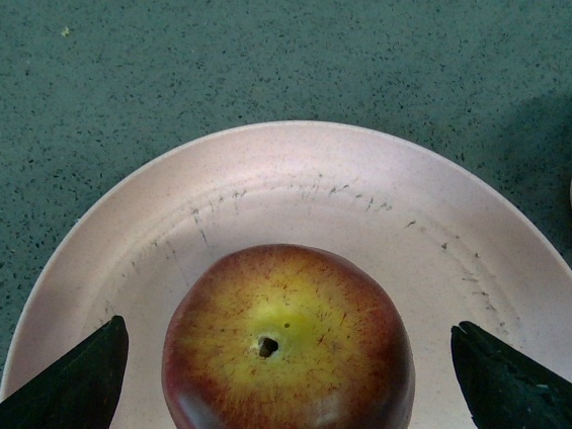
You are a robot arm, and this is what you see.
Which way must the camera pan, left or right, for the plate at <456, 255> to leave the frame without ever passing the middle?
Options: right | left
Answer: left
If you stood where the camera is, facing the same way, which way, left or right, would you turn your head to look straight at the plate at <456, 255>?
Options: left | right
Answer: right
